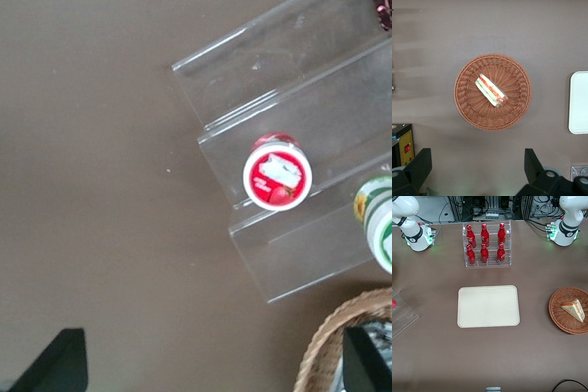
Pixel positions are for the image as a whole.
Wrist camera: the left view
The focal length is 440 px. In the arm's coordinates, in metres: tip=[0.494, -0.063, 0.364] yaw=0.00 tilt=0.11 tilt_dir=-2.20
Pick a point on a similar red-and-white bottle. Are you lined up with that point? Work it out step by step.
Similar red-and-white bottle: pixel (276, 174)
Going straight down, the gripper lands at: (250, 190)
Gap right in the image ~ 0.020 m
Gap up in the image ~ 0.013 m
Image right, in the arm's axes = (cos(yaw), sin(yaw)) = (cos(0.00), sin(0.00)) = (1.000, 0.000)
Image up, in the arm's axes = (-sin(yaw), cos(yaw)) = (0.000, 1.000)
Move = gap right * image right + gap up * image up = 0.020 * (1.000, 0.000) + 0.013 * (0.000, 1.000) = (0.020, 0.013) m
Target = tip + move = (0.494, -0.063) + (0.020, 0.013) = (0.514, -0.050) m
Distance to move = sqrt(0.020**2 + 0.013**2) = 0.024 m
Lined up (within 0.02 m)? 0.024 >= 0.02, so no
